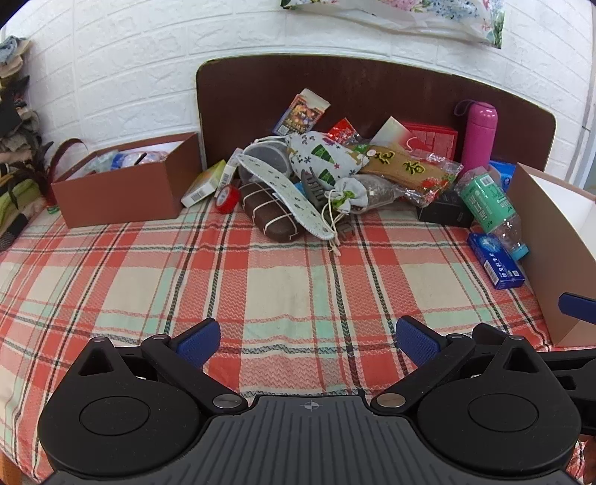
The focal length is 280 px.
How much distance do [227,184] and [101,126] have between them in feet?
1.264

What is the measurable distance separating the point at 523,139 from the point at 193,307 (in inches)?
30.48

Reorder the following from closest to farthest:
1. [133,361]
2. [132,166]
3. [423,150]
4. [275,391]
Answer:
1. [133,361]
2. [275,391]
3. [132,166]
4. [423,150]

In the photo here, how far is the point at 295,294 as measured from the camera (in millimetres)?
322

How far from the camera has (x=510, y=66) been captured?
413 mm

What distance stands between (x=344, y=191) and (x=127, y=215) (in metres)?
0.378

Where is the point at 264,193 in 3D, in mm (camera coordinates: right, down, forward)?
(-71, -91, 429)

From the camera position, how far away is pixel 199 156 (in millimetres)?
541

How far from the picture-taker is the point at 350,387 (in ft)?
0.765

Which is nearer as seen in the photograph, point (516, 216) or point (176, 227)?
point (516, 216)

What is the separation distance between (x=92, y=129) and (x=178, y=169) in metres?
0.325

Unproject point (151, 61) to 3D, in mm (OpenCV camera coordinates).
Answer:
(-322, -386, 397)

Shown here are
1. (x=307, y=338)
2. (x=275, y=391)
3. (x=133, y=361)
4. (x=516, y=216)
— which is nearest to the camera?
(x=133, y=361)

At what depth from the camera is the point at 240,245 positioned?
38.6 centimetres

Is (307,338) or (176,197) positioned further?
(176,197)

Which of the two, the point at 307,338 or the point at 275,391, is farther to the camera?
the point at 307,338

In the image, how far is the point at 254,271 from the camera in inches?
13.75

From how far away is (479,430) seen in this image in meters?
0.043

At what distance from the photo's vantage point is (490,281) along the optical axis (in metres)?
0.338

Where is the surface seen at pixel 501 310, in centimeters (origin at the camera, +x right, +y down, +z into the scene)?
(25.5, 7.7, 29.7)

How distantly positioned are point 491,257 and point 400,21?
0.446 meters

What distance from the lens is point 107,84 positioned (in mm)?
405

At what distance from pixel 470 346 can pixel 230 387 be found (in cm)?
21.7
